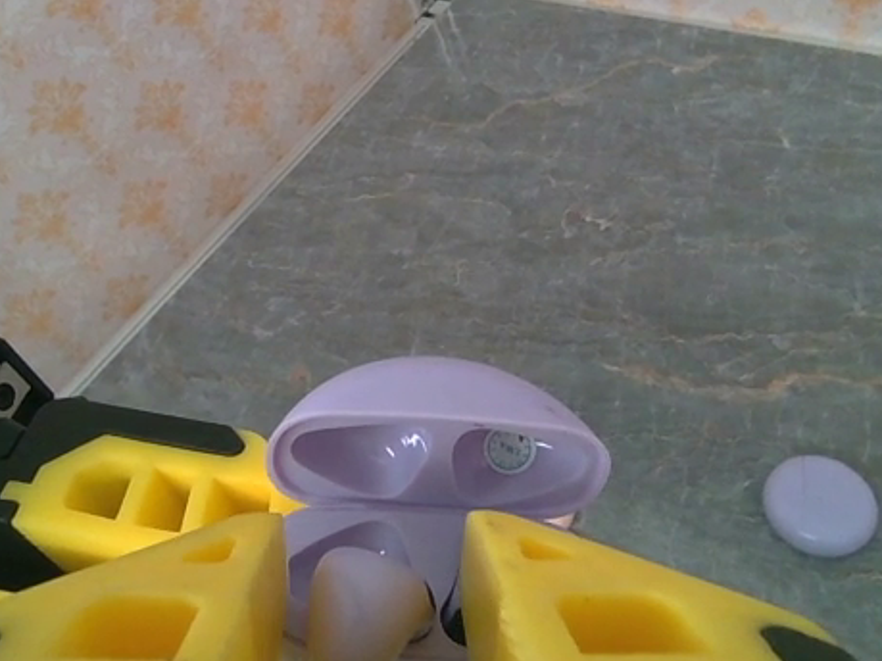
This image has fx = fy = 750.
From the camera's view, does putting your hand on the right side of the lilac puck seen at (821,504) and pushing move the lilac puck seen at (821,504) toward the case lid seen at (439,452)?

yes

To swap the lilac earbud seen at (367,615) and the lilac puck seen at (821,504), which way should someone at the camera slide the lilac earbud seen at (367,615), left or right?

right

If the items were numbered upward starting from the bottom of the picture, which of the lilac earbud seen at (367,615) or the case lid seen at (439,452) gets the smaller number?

the lilac earbud

